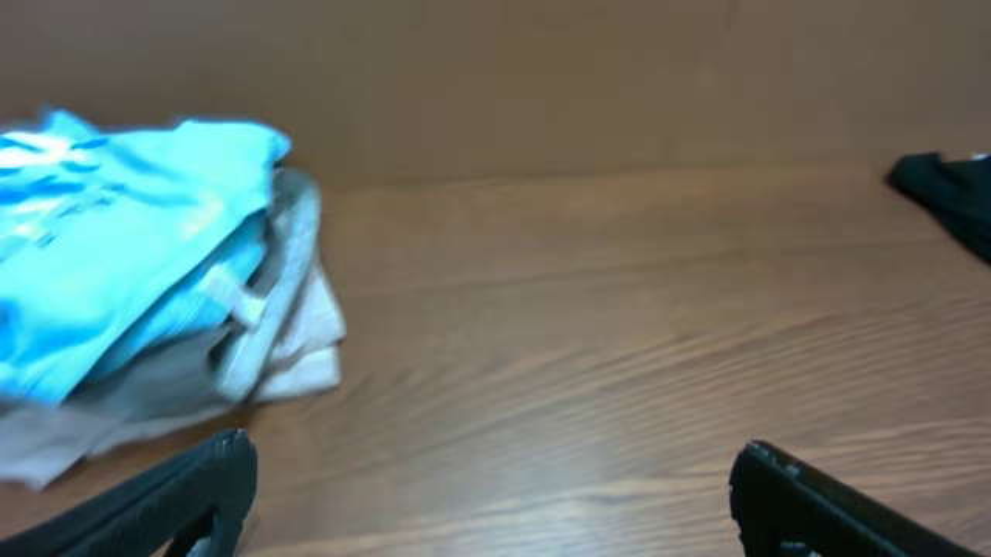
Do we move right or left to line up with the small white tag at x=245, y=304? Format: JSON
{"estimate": "left"}
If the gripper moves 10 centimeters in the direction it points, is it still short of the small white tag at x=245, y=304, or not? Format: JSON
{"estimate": true}
